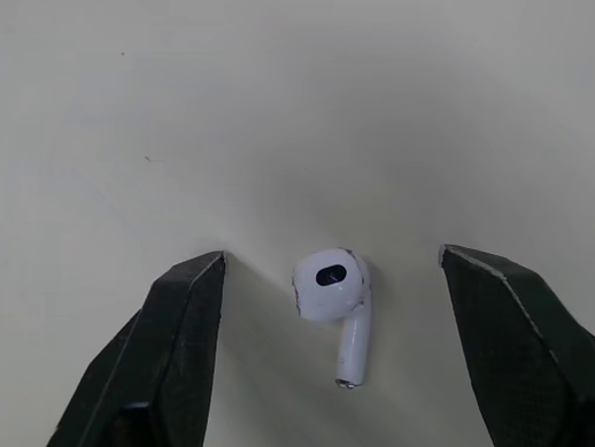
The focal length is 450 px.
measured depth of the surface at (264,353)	4.0 inches
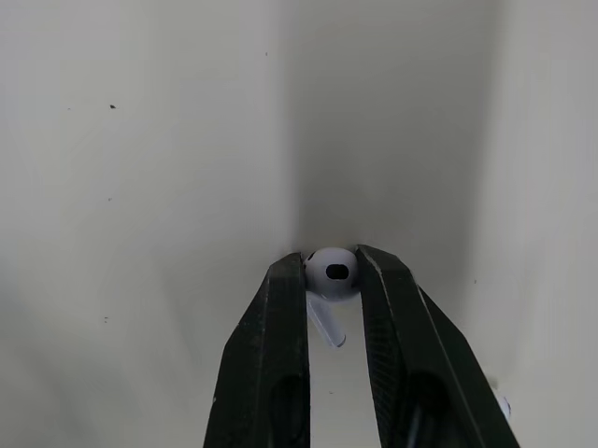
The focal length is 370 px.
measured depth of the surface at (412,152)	3.5 inches
